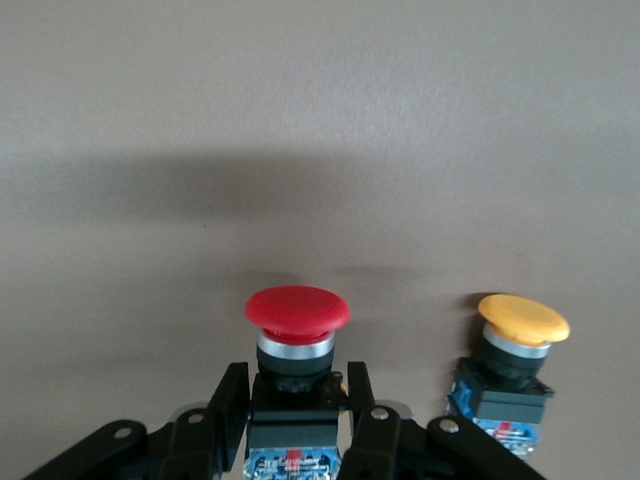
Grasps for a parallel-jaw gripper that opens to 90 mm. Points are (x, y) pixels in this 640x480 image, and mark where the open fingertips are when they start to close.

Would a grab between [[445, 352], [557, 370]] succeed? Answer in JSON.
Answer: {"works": true}

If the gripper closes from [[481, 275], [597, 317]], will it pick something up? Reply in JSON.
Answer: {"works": false, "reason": "slips"}

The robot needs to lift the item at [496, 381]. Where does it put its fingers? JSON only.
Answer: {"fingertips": [[443, 359], [554, 370]]}

